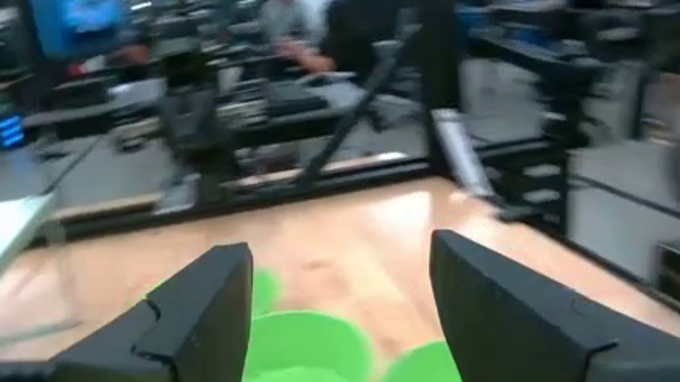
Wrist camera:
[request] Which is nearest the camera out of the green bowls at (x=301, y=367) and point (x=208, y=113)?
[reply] The closer one is the green bowls at (x=301, y=367).
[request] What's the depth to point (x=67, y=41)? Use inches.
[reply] Close to 43 inches.
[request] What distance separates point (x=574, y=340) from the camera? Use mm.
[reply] Estimated at 65 millimeters.
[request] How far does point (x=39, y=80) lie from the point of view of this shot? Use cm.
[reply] I'd estimate 103 centimeters.
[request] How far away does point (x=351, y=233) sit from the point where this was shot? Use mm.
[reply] That's 646 millimeters.
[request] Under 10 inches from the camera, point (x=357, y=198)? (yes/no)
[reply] no
